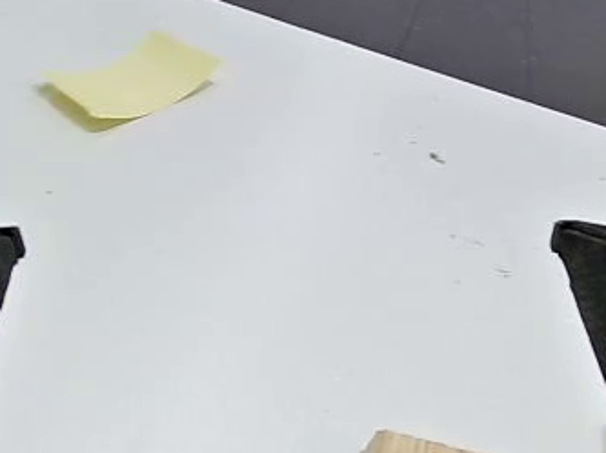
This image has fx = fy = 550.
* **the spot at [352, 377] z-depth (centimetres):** 19.4
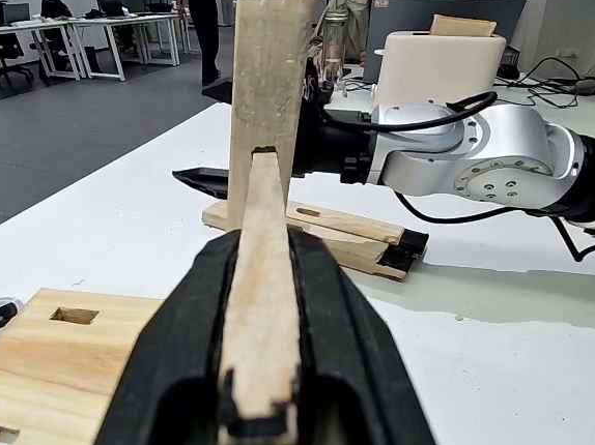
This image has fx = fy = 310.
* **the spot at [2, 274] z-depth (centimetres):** 31.8
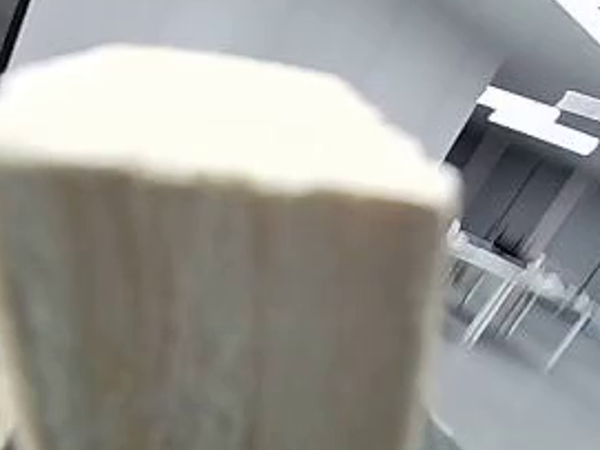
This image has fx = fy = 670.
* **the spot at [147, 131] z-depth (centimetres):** 4.5
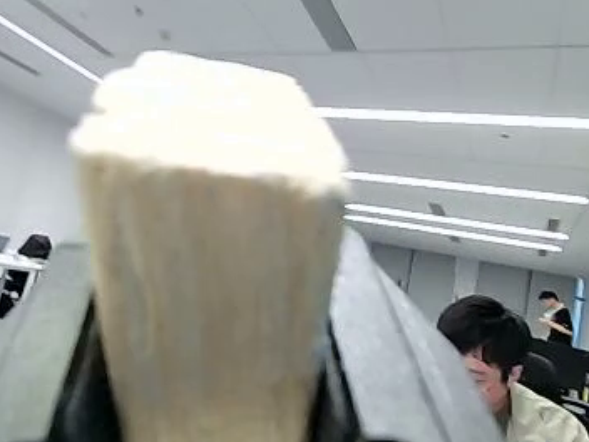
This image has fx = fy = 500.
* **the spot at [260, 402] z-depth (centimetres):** 6.3
